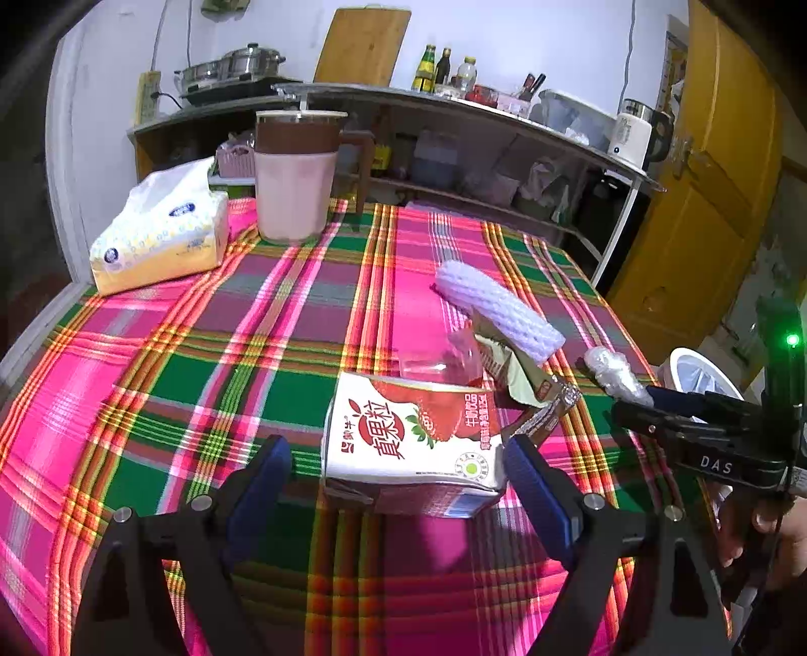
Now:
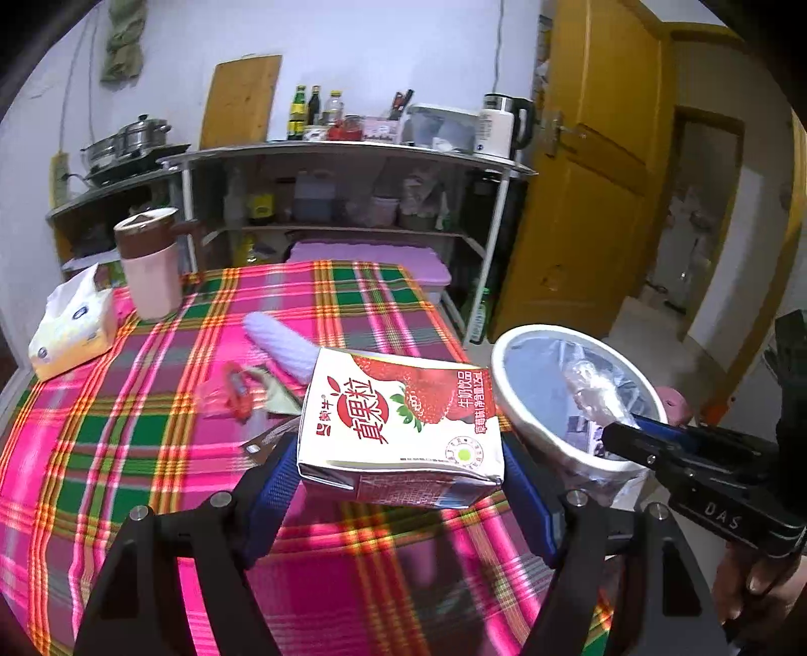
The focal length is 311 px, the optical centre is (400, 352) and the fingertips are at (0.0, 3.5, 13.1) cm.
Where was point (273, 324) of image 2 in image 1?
[488, 282]
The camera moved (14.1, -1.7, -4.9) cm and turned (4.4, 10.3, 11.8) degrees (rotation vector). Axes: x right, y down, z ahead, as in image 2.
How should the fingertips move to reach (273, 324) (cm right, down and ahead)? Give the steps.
Same point in image 1: (488, 282)
Lens distortion: too large to triangulate
Depth by eye: about 28.8 cm
Right of the camera: about -12.6 cm
Down from the camera: about -2.8 cm
From the fingertips = (right, down, depth) - fingertips = (-12.6, -2.8, 28.8) - (0.0, 3.5, 13.1) = (-12.6, -6.3, 15.7) cm
Is that point where the fingertips would close? no
